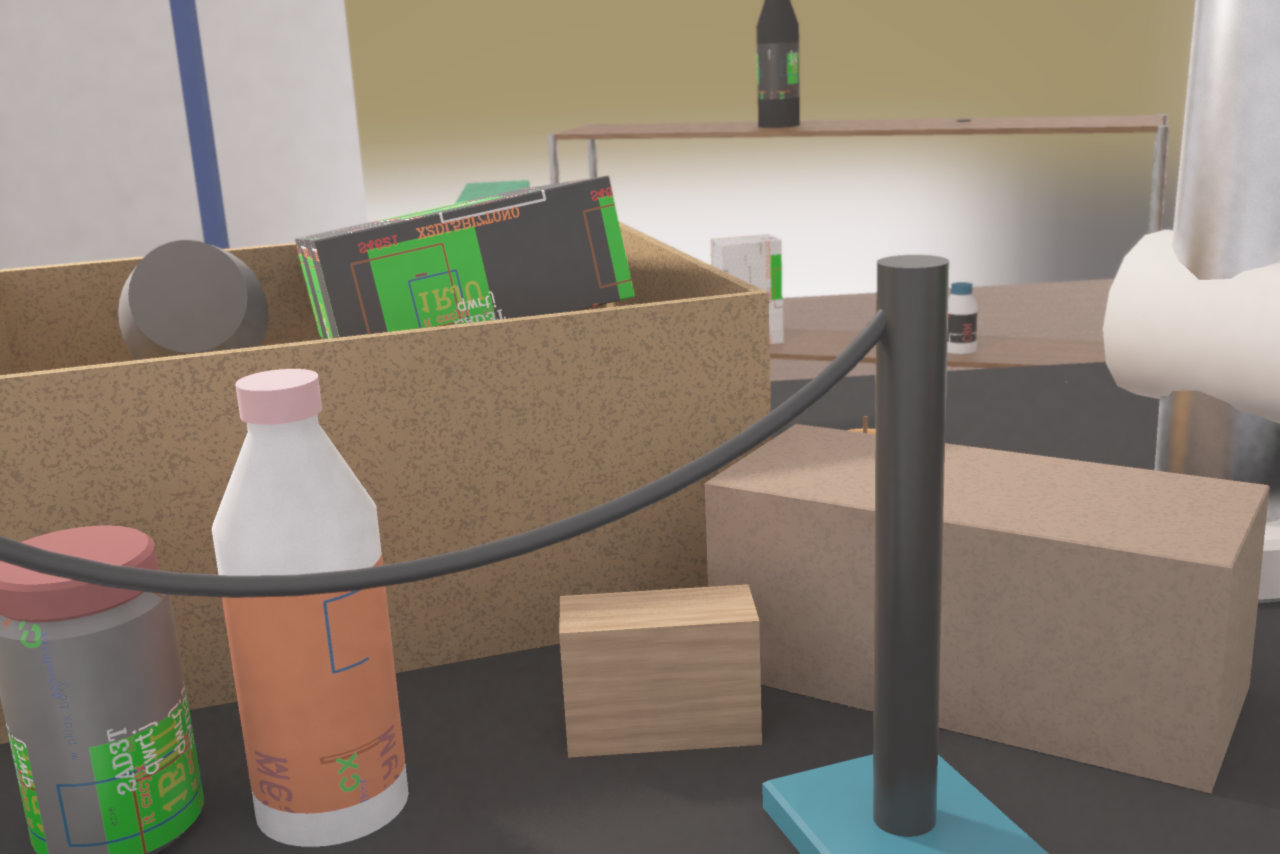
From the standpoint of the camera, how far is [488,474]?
65.0cm

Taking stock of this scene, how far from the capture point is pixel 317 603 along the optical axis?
0.500 m

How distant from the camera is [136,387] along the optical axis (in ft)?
1.938

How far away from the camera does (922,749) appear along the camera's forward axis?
0.481 meters

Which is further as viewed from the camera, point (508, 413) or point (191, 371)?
point (508, 413)

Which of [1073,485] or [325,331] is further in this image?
[325,331]

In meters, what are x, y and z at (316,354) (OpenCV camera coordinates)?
(-0.147, -0.033, 0.610)

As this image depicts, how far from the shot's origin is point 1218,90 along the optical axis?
656mm

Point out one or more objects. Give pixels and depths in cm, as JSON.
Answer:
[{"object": "box", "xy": [1034, 595], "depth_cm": 54.9}, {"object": "block", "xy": [660, 670], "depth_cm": 57.2}]

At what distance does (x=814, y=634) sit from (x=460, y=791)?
0.564 ft

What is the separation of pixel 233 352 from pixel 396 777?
0.660 feet

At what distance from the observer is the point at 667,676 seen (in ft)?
1.880

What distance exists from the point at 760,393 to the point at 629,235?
0.225 meters

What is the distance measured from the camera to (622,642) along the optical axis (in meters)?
0.567

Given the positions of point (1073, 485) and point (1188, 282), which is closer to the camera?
point (1073, 485)

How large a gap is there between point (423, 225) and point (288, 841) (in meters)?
0.296

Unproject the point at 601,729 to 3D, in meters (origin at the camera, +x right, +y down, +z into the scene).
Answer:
(-0.017, 0.130, 0.579)

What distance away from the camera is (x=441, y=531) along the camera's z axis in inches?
25.65
